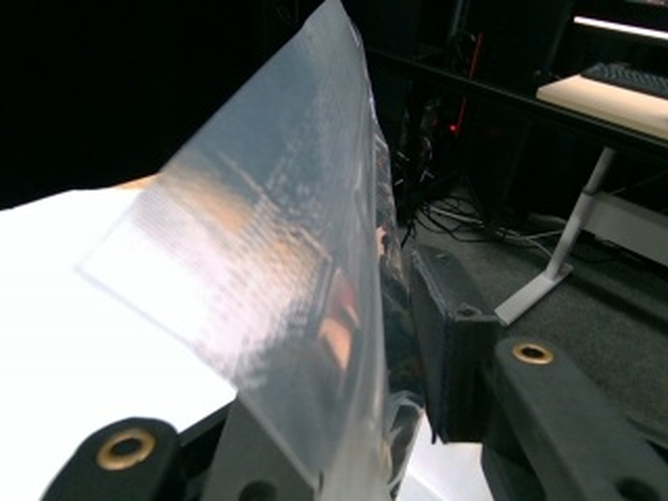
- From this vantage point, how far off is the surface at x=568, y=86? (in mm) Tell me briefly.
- Seen from the camera, the surface at x=568, y=86 lies at a depth of 1091 millimetres.
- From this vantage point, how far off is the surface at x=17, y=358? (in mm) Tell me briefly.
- Seen from the camera, the surface at x=17, y=358 lies at a depth of 412 millimetres.
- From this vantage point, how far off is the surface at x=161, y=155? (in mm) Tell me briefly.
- Seen from the camera, the surface at x=161, y=155 lies at a depth of 1533 millimetres.
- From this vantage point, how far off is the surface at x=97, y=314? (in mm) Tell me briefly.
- Seen from the camera, the surface at x=97, y=314 lies at a depth of 464 millimetres.
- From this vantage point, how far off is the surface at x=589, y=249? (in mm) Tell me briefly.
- Seen from the camera, the surface at x=589, y=249 lies at a depth of 1875 millimetres.
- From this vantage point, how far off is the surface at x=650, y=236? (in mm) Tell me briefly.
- Seen from the camera, the surface at x=650, y=236 lies at a depth of 1386 millimetres.
